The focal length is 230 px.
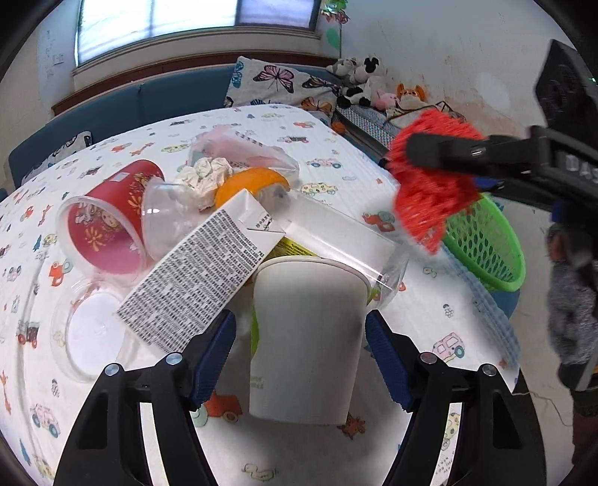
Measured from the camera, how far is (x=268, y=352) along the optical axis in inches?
3.78

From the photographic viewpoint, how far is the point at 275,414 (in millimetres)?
82

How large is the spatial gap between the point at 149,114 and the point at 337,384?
129.6 cm

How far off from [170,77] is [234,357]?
50.01 inches

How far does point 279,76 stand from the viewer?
2.906 feet

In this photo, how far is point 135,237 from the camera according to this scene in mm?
130

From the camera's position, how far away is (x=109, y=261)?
0.523 feet

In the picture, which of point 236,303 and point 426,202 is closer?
point 426,202

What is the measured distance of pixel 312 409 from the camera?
8.2cm

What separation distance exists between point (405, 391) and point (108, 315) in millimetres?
209

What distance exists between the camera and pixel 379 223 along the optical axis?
0.804ft

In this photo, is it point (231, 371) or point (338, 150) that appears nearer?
point (231, 371)

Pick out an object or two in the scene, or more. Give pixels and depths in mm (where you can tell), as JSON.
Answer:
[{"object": "white cloth", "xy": [336, 150], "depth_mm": 347}, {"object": "red cup", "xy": [108, 228], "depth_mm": 172}, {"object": "white carton", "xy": [209, 269], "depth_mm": 111}, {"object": "orange peel", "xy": [250, 183]}, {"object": "white paper cup", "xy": [307, 337], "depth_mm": 94}, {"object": "basket", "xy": [486, 243], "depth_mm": 369}]

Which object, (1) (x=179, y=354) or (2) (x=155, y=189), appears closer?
(1) (x=179, y=354)

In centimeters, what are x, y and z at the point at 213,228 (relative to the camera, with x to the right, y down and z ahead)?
(-4.6, -1.4, 11.7)

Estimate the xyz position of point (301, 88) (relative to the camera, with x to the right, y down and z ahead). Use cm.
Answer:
(1.4, -84.7, 95.3)

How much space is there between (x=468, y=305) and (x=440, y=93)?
1117 millimetres

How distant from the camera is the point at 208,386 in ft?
0.231
